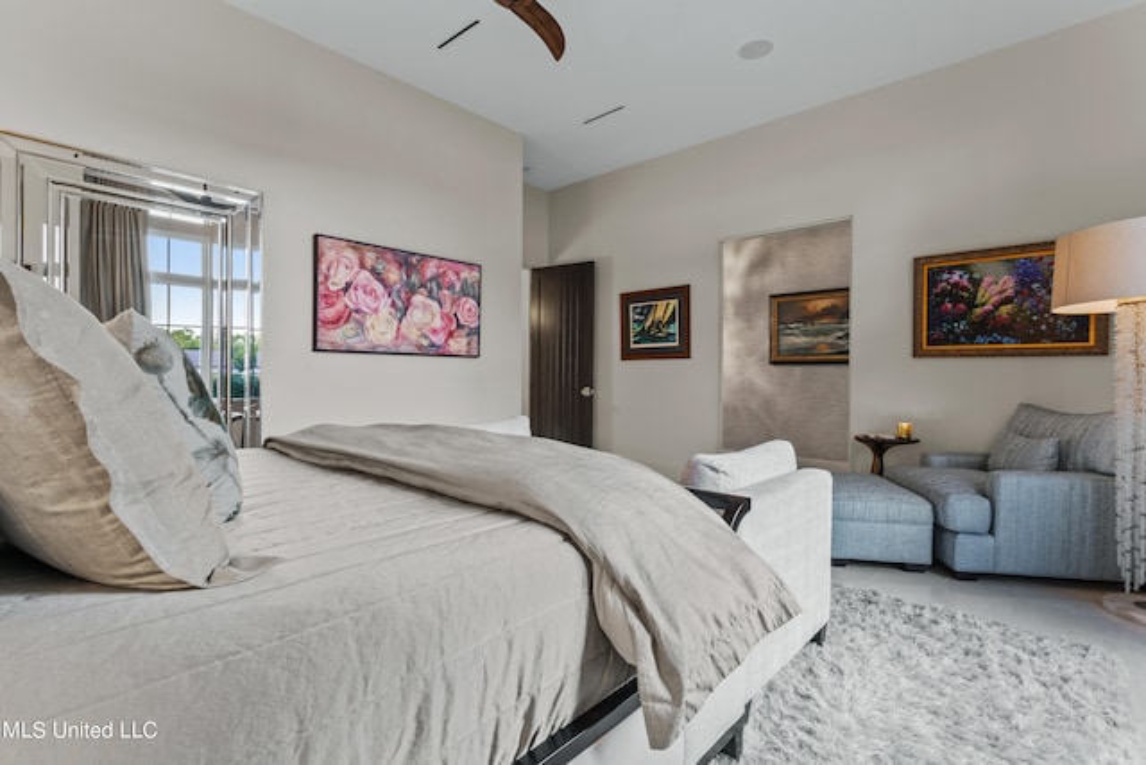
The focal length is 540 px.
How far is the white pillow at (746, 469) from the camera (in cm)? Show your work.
Opposite edges: (681, 479), (797, 458)
Physical size ≈ 37.5 cm
Apparent size = √((797 − 681)² + (479 − 458)²) = 118 px
Distance = focal length × physical size / apparent size = 540 × 37.5 / 118 = 171.6 cm
